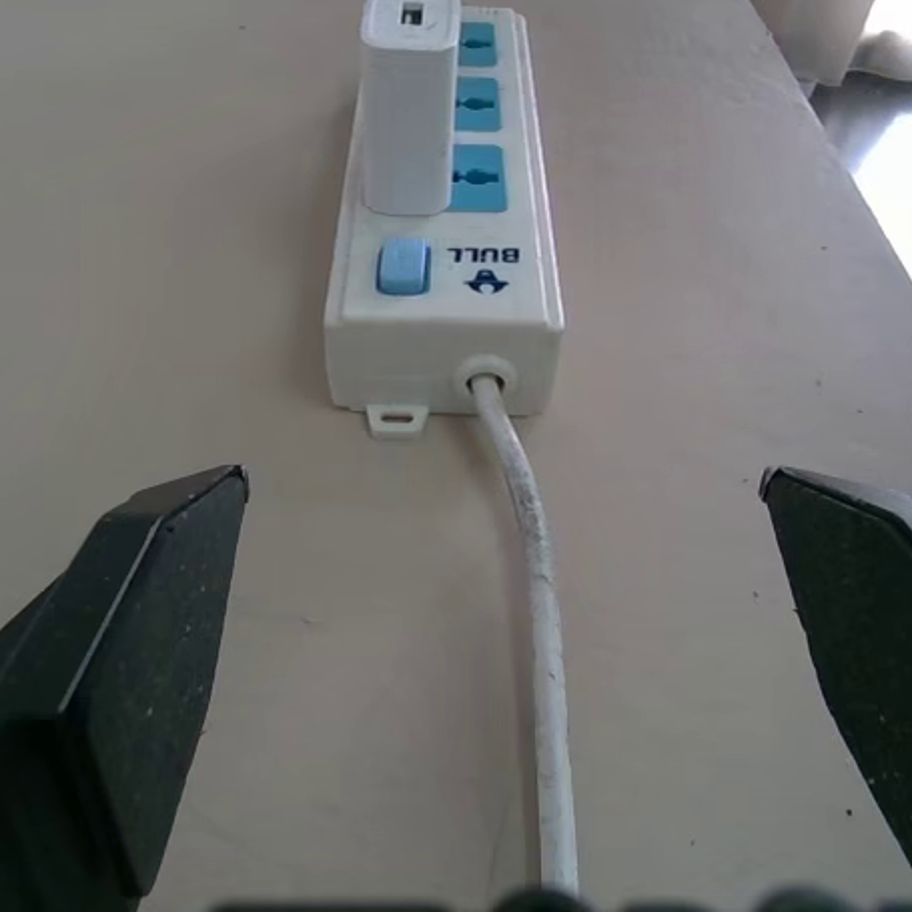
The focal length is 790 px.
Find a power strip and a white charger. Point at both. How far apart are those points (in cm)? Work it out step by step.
Power strip: at (486, 331), depth ~ 18.7 cm
White charger: at (403, 93), depth ~ 18.3 cm
Difference across the image ~ 5.8 cm
Depth difference = 18.7 - 18.3 = 0.4 cm
Total distance = sqrt(difference across the image**2 + depth difference**2) = sqrt(5.8**2 + 0.4**2) = 5.8 cm
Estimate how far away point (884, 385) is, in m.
0.23
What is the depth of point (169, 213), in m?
0.26
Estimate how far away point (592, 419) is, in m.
0.22
